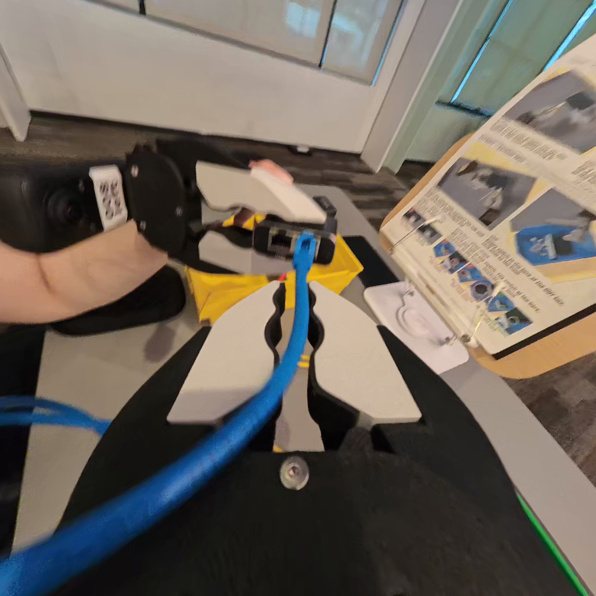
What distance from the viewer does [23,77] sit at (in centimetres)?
180.0

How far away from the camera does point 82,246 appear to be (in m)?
0.280

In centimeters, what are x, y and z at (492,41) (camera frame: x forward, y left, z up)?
(304.8, -236.7, 312.7)

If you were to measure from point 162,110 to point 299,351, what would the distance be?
2.998 m

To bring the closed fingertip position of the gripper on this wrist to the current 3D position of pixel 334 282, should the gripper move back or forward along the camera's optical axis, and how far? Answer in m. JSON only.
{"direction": "forward", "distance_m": 0.321}

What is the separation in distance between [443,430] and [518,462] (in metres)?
0.546

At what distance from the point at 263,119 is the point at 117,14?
125.7cm

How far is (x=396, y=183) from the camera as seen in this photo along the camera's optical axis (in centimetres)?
317.3

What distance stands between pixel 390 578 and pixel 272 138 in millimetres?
3337

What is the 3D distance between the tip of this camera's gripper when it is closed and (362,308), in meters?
0.432

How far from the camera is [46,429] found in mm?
290

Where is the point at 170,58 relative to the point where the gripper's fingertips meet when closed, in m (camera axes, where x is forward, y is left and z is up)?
(1.882, 1.031, 1.935)

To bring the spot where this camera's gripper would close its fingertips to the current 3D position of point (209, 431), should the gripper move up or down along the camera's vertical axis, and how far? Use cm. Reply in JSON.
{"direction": "down", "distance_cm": 4.0}

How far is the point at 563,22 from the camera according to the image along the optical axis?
10.613 feet

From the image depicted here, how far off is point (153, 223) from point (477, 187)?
0.447m

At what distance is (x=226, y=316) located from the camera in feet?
0.331

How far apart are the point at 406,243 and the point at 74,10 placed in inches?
109.64

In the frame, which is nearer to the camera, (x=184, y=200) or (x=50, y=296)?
(x=184, y=200)

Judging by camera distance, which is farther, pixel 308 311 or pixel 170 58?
pixel 170 58

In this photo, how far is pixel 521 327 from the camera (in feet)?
1.099

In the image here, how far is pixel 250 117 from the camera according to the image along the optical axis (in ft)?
8.427

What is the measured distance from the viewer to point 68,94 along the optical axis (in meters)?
1.951

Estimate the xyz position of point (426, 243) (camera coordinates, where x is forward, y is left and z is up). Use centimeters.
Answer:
(43.2, -22.2, 9.4)

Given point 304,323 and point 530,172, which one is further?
point 530,172

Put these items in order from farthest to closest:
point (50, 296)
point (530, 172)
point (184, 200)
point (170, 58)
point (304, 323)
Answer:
point (170, 58), point (530, 172), point (50, 296), point (184, 200), point (304, 323)

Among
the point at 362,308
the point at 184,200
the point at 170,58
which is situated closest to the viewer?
the point at 184,200

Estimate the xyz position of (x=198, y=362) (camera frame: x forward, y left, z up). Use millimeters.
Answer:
(80, 32, -21)
